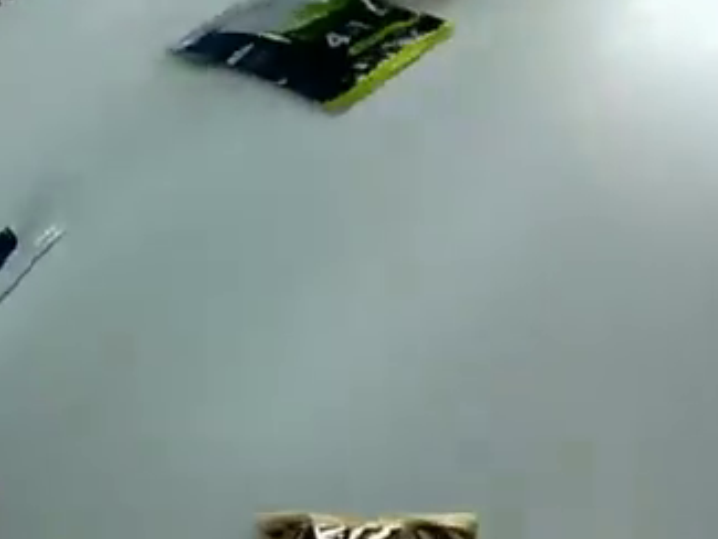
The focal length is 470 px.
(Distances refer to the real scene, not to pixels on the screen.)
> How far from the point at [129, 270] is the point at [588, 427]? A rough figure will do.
17 cm
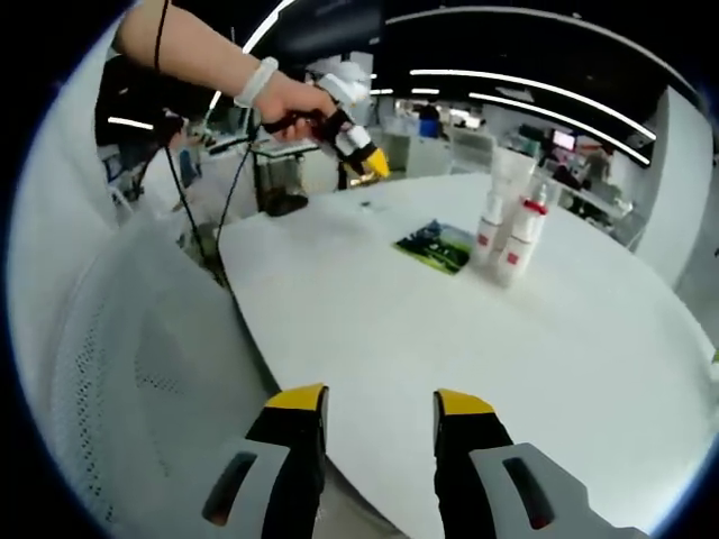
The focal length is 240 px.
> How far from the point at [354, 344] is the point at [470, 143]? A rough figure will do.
205 cm
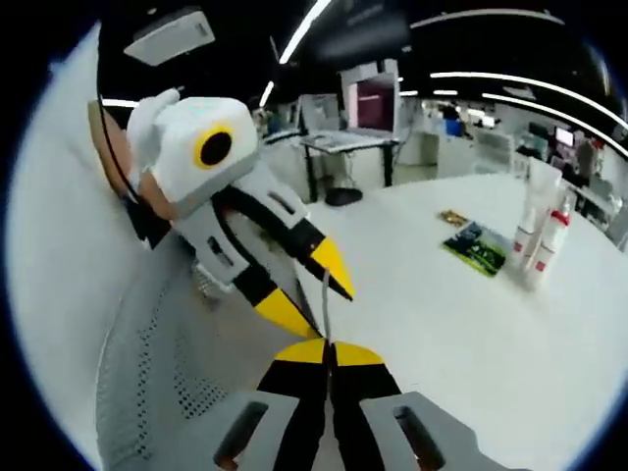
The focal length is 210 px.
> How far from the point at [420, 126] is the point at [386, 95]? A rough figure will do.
279 cm
